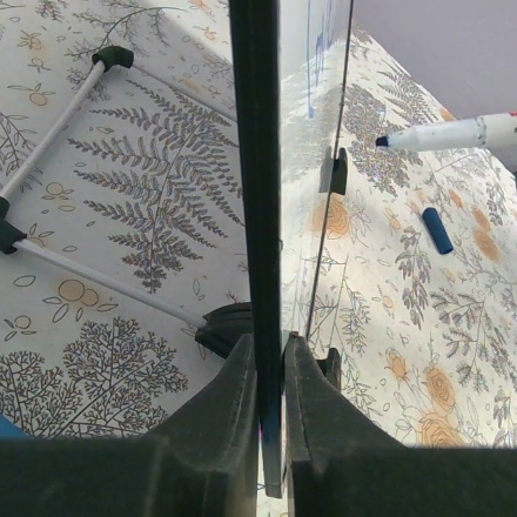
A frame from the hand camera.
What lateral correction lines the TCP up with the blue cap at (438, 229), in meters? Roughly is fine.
0.14 m to the right
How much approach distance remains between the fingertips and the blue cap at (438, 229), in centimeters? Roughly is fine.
23 cm
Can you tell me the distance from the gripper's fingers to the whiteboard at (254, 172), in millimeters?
79 mm
